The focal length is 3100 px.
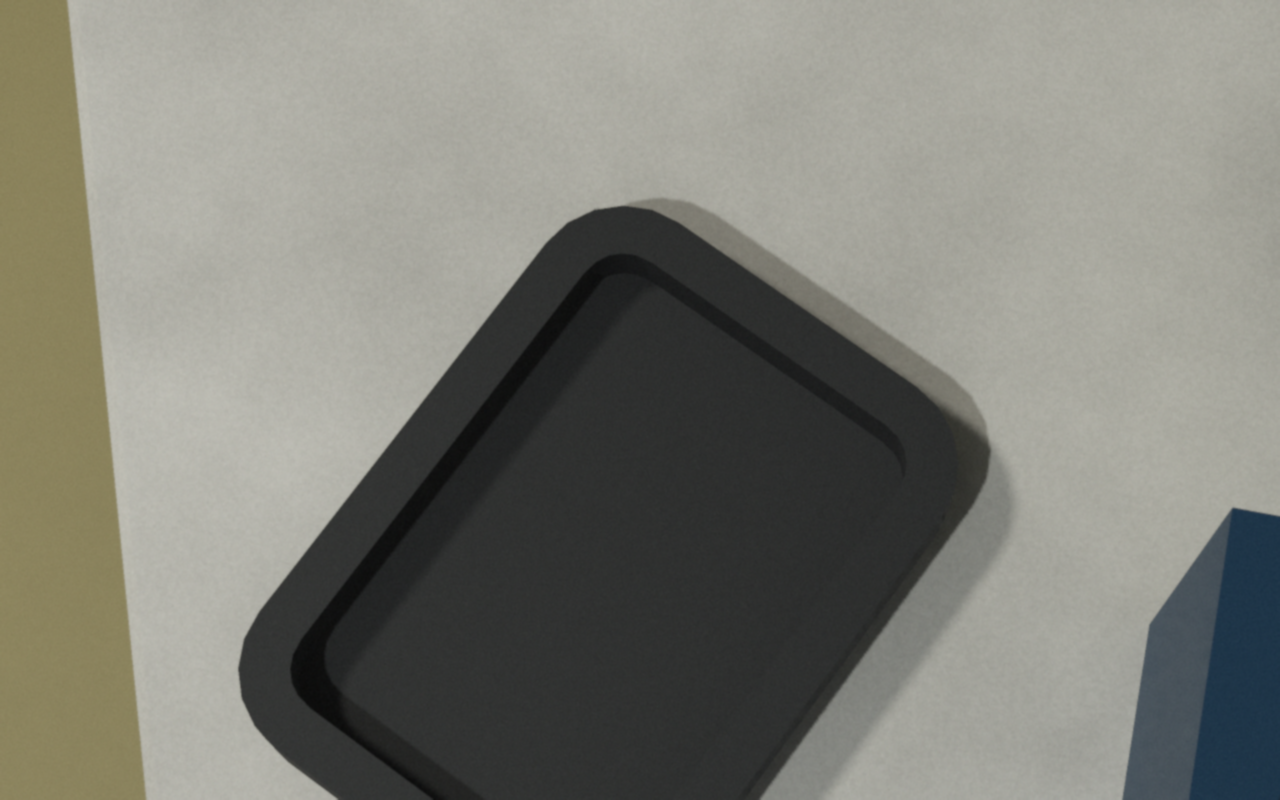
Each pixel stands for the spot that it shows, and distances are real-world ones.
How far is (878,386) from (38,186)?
28.65 inches

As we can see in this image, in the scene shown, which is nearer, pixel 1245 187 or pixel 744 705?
pixel 744 705

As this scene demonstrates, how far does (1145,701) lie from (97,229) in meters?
0.175

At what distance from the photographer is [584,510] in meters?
0.461

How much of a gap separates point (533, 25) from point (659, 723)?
0.113 meters

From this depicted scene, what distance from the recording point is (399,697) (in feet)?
1.491

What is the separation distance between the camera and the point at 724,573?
45.8 centimetres

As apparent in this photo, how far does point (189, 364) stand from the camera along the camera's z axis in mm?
472

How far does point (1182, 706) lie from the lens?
0.399m

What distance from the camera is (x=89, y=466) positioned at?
1.104m

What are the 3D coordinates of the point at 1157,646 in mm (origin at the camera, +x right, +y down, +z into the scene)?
(74, 35, 442)

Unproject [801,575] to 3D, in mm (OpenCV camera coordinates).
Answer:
(24, 26, 458)

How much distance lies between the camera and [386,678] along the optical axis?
1.493ft

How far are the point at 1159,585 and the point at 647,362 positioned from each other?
8.3cm

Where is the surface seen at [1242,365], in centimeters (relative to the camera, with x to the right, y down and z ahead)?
(9.1, -0.5, 46.8)

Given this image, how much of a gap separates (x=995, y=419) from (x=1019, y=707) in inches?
1.73

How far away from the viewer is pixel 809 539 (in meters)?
0.459

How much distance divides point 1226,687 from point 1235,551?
0.056 feet

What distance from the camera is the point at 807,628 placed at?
1.463 feet

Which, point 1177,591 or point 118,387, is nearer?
point 1177,591
